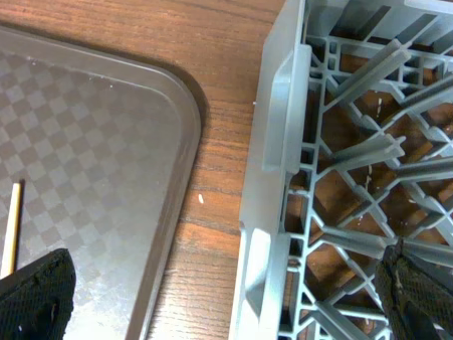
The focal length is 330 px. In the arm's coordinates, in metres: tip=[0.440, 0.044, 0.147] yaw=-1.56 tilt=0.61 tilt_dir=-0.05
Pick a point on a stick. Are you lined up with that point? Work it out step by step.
Stick: at (9, 247)
Where the gripper would land if it went straight down: (212, 240)
Gap right in the image ~ -0.148 m
Gap up in the image ~ -0.005 m
Image right, in the arm's axes = (cos(yaw), sin(yaw)) = (cos(-1.56), sin(-1.56)) = (0.011, -1.000)
Image up, in the arm's axes = (-sin(yaw), cos(yaw)) = (1.000, 0.011)
Move = gap right * image right + gap up * image up = -0.148 * (0.011, -1.000) + (-0.005) * (1.000, 0.011) = (-0.007, 0.148) m
Target = tip + move = (0.440, 0.044) + (-0.007, 0.148) = (0.433, 0.192) m
Length of the move = sqrt((-0.007)**2 + 0.148**2) = 0.148 m
Lined up (within 0.02 m)? 0.148 >= 0.02, so no
